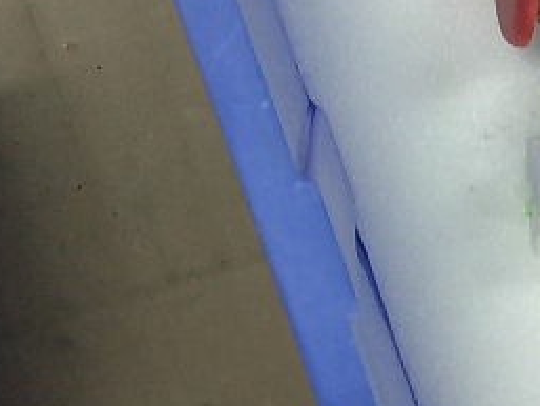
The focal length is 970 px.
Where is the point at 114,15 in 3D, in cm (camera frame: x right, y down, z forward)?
(-5.2, -6.3, 32.7)

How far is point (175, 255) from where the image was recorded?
0.342 meters

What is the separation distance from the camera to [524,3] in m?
0.256

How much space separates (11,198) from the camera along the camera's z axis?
0.341 meters

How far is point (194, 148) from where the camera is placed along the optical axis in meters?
0.334

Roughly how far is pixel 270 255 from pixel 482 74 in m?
0.127

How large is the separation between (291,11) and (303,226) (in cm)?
11.6

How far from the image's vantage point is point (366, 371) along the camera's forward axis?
20.5 centimetres

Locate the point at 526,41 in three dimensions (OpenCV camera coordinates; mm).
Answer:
(71, -45, 263)

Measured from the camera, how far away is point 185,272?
343 millimetres

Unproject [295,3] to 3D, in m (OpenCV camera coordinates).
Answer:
(0.008, -0.061, 0.294)

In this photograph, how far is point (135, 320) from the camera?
1.140 ft

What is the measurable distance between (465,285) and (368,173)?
0.048m

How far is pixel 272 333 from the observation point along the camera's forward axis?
345 mm

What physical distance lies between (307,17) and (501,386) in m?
0.135

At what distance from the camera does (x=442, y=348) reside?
12.45 inches

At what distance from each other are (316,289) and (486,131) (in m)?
0.122

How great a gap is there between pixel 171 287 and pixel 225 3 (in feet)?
0.560
